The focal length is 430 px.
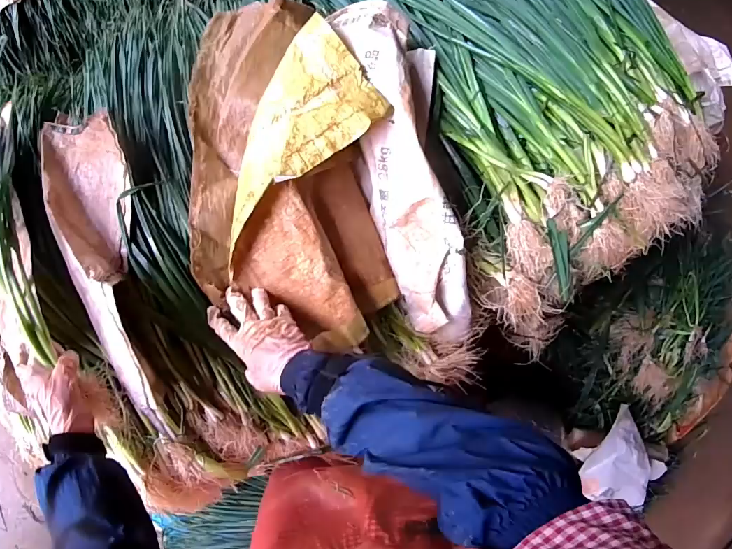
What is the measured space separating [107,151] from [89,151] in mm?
66

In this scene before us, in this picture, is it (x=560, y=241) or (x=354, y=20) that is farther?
(x=560, y=241)

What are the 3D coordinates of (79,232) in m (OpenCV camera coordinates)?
(-0.387, -0.037, 0.482)

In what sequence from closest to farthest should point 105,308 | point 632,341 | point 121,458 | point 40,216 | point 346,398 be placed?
point 346,398 → point 105,308 → point 121,458 → point 40,216 → point 632,341

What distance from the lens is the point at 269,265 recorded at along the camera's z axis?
21.52 inches

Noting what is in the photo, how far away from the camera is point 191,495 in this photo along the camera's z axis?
52.0cm

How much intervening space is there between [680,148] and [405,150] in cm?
47.5

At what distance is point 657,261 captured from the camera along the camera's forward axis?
1.17m

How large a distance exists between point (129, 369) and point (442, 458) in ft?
1.10

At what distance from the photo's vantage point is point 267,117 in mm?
502

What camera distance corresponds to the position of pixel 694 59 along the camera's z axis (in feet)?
1.83

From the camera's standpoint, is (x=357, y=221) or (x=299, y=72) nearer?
(x=299, y=72)

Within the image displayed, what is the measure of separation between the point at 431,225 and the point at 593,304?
85.4 cm

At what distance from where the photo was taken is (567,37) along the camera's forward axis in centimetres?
52.2

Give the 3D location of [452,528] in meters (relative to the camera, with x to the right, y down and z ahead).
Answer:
(0.054, 0.181, 0.259)

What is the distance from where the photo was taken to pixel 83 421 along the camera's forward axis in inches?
13.97

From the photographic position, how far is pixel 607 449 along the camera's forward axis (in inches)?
43.24

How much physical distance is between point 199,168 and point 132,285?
0.19 metres

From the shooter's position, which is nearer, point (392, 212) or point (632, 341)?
point (392, 212)

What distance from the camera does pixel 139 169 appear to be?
1.765 feet

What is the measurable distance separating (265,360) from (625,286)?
3.685ft

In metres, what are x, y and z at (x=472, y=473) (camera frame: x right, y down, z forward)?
(0.066, 0.135, 0.258)

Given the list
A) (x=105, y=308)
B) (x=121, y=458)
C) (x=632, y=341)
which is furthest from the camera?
(x=632, y=341)
